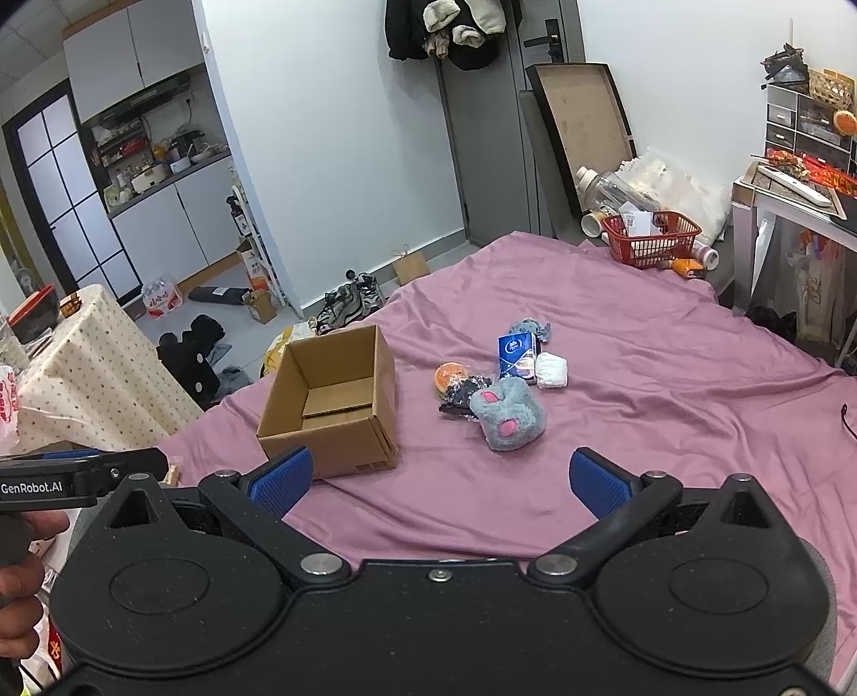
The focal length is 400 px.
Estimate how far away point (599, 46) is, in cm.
85.9
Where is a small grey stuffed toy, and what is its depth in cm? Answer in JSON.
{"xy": [507, 409], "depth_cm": 43.4}
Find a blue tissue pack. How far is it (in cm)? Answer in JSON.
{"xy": [519, 349], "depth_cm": 55.0}
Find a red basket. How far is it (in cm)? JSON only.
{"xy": [641, 252], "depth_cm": 72.2}
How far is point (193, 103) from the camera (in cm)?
201.6
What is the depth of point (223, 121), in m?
1.173
